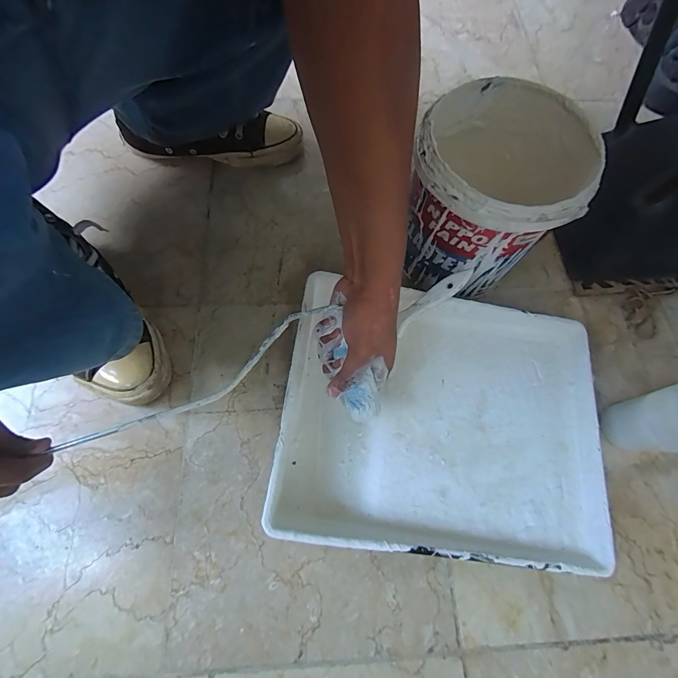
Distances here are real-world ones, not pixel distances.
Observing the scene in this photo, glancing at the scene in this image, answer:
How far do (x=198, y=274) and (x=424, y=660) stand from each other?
1.725 ft

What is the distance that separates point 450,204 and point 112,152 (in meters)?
0.556

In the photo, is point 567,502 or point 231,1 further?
point 567,502

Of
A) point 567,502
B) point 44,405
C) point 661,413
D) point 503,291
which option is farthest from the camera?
point 503,291

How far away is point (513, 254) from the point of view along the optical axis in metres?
0.393

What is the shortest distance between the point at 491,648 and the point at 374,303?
37.3 cm

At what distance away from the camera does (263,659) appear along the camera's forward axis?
34.6 centimetres

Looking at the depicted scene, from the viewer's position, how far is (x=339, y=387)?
334mm

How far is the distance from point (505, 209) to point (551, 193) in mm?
164

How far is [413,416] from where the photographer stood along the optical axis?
41.5 centimetres

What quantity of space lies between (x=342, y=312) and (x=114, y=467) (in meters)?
0.324

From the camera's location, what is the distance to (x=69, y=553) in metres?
0.372

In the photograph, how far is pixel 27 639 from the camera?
344 mm

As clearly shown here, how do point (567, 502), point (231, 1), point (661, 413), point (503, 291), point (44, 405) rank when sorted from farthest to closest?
point (503, 291) → point (44, 405) → point (567, 502) → point (661, 413) → point (231, 1)

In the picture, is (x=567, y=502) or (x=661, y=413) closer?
(x=661, y=413)

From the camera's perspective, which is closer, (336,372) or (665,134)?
(336,372)

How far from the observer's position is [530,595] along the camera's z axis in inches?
14.65

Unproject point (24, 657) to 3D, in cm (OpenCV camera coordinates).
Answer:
(-30.6, 31.0, 33.8)

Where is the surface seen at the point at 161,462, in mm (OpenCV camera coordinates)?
(-208, 145, 408)

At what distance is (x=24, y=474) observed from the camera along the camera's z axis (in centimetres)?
29.7

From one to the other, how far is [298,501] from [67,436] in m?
0.284

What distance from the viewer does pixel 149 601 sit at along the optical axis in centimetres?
36.0

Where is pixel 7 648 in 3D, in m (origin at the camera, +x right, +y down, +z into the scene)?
(-0.325, 0.304, 0.340)
